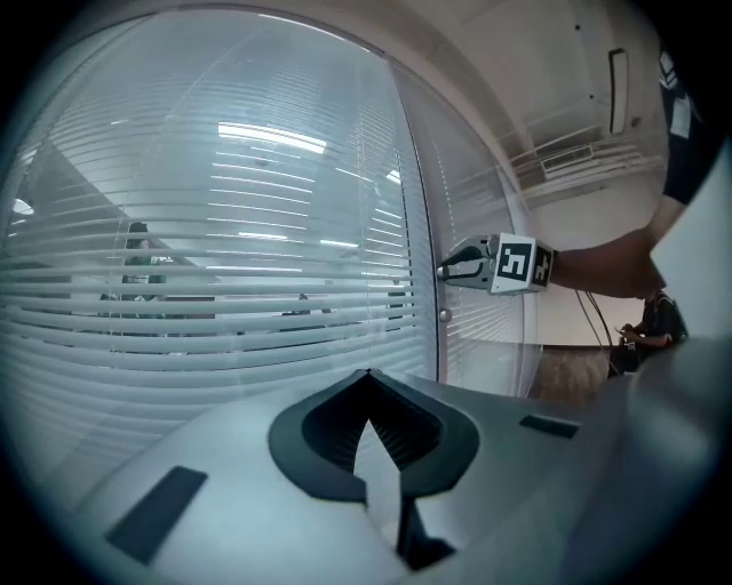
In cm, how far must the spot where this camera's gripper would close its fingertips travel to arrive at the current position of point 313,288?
14.1

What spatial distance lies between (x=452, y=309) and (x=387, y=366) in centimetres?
22.2

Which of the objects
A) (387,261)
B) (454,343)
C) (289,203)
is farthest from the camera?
(454,343)

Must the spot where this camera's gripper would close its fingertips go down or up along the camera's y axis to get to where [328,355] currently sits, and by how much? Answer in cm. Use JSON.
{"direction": "down", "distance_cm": 3.4}

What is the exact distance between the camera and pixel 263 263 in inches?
7.19

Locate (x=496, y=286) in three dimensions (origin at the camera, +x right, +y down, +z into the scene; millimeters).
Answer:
(198, -6, 228)

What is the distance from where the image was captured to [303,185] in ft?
0.70

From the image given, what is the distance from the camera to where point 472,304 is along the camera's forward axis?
0.45 meters

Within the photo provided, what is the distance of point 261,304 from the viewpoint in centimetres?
17.8

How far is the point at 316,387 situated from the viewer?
202mm

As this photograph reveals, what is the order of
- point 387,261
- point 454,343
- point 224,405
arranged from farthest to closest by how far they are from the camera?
point 454,343
point 387,261
point 224,405

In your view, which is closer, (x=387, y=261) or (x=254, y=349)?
(x=254, y=349)

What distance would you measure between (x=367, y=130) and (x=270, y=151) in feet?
0.75

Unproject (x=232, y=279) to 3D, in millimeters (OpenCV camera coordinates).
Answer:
(-148, -12, 162)

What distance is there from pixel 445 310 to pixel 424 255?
12.8 cm

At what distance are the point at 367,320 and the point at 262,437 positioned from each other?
213 mm

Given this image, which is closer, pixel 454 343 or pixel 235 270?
pixel 235 270

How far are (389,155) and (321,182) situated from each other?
0.647 feet

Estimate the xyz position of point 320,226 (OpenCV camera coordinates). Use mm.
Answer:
(-64, -88, 227)

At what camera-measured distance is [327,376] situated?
21.2 cm

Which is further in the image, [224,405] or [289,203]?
[289,203]

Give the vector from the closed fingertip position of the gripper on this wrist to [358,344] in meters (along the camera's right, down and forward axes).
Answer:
(-0.021, 0.026, 0.134)

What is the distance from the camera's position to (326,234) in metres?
0.23

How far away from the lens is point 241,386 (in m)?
0.15

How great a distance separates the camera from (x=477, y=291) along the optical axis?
0.48 meters

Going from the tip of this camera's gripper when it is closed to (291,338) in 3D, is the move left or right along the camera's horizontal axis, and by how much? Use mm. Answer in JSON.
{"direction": "left", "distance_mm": 99}

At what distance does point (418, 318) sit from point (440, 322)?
7.4 cm
